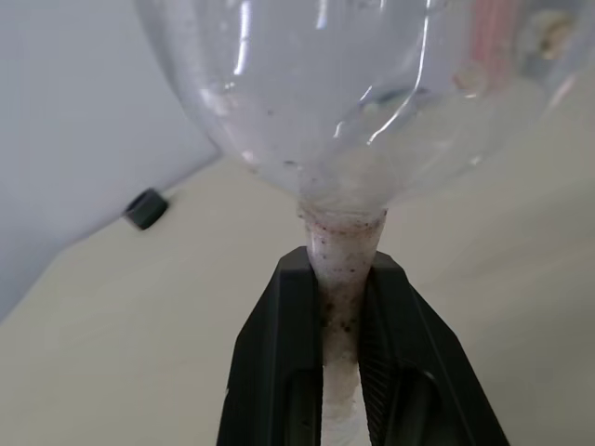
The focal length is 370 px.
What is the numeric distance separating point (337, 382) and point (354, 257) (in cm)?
3.4

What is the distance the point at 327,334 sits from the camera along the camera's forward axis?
7.8 centimetres

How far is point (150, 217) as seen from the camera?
0.55 meters

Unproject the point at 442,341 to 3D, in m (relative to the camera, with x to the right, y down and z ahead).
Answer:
(0.026, 0.021, 0.064)

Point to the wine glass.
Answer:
(372, 84)

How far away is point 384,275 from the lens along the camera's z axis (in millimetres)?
75

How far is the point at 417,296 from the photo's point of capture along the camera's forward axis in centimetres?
7.1

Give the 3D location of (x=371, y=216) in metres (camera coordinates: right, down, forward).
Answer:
(0.014, -0.001, 0.066)

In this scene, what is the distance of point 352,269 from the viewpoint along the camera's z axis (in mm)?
71

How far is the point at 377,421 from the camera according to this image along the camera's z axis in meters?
0.07

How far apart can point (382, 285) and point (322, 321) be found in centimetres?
1.5

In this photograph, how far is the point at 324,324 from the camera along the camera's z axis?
77 millimetres

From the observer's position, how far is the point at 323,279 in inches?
2.85
